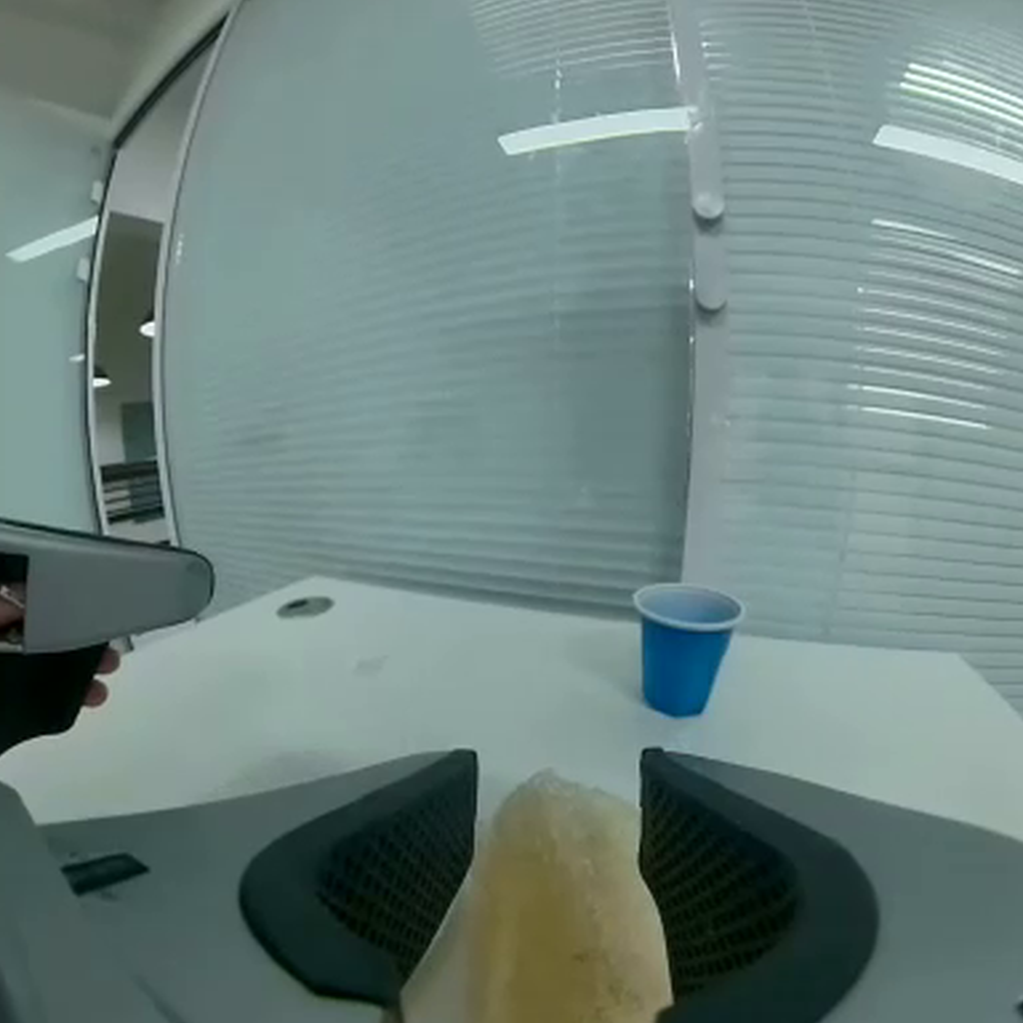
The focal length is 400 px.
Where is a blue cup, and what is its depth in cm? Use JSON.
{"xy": [670, 640], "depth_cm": 23.5}
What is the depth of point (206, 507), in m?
0.67
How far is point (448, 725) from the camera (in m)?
0.25
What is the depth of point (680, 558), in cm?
42.2
